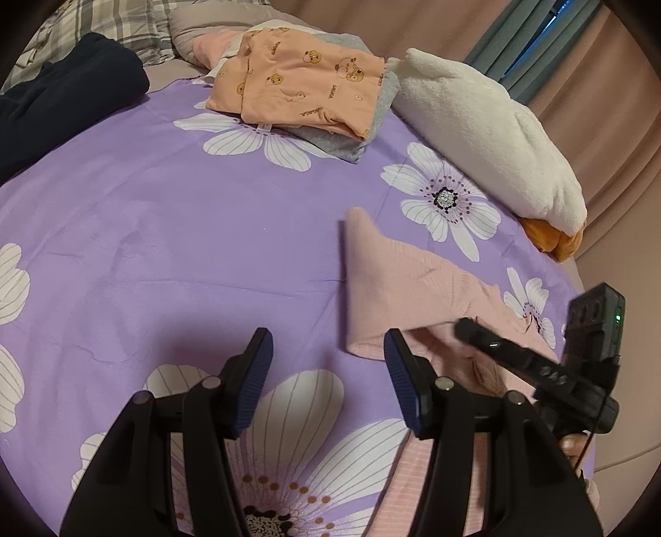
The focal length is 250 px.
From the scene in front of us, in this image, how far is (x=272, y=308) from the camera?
0.610 feet

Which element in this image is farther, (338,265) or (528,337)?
(528,337)

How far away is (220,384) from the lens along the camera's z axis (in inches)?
2.94

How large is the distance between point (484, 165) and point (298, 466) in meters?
0.490

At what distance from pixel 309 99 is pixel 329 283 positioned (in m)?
0.269

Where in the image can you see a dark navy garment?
(62, 95)

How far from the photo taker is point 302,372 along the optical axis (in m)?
0.168

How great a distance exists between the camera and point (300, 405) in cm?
15.4

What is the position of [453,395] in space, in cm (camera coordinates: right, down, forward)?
(4.1, 4.2, 7.1)

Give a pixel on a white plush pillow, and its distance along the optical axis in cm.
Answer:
(488, 136), 32.3 cm

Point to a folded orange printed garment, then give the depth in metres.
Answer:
(305, 83), 0.296 metres

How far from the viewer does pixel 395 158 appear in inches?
15.93

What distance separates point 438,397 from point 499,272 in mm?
410

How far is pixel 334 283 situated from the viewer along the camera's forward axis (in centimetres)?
22.3

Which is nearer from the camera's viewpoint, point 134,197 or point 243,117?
point 134,197

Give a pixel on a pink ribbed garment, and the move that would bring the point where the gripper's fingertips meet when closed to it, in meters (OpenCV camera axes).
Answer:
(405, 269), offset (0.075, -0.036, 0.120)

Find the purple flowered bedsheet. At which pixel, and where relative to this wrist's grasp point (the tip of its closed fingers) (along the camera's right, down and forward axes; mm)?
(165,227), offset (-139, -71, 47)

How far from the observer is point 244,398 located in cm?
7.7

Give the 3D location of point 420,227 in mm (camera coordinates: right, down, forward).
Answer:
(123, -59, 331)

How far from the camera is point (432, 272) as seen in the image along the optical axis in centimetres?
28.0

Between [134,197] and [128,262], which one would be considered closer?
[128,262]

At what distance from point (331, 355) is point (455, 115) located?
0.412 m

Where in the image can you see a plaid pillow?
(103,20)
